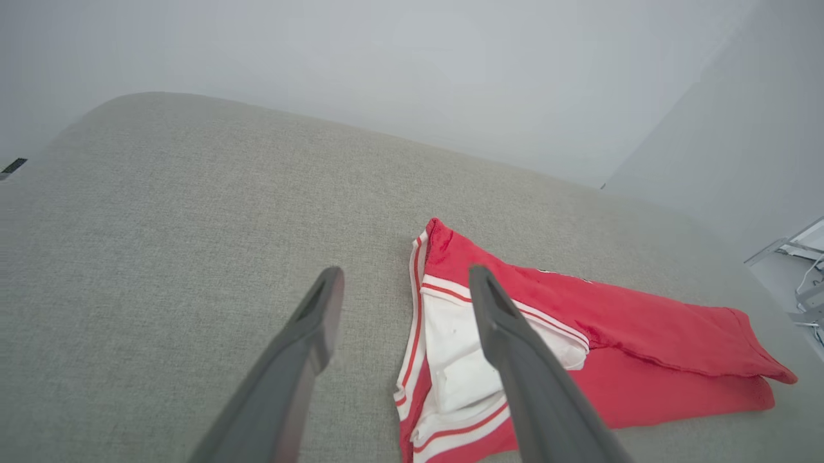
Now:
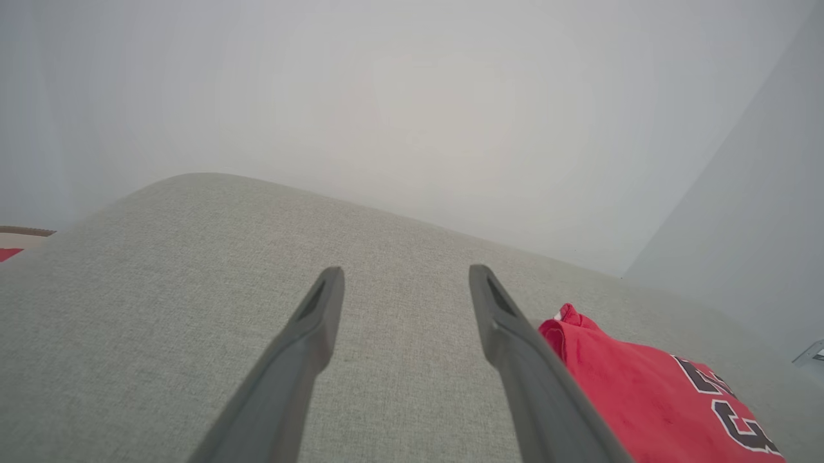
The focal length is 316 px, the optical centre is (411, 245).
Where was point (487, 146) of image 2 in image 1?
[472, 39]
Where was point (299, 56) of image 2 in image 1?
out of view
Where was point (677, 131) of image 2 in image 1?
[689, 20]
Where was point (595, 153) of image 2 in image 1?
[594, 46]
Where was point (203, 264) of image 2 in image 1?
[158, 221]
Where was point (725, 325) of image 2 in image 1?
[694, 237]
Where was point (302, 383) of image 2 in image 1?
on the gripper
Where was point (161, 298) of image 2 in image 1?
[121, 267]
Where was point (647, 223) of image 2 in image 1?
[639, 127]
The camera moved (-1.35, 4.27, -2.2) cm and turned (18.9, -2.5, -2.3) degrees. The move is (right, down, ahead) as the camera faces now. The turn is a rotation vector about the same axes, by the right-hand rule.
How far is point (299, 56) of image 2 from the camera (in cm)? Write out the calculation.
In image 1: out of view, so can't triangulate
Depth by eye ≈ 58.2 cm
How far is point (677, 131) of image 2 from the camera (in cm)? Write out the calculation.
In image 1: (689, 20)
Lens distortion: too large to triangulate
Depth by eye ≈ 64.6 cm
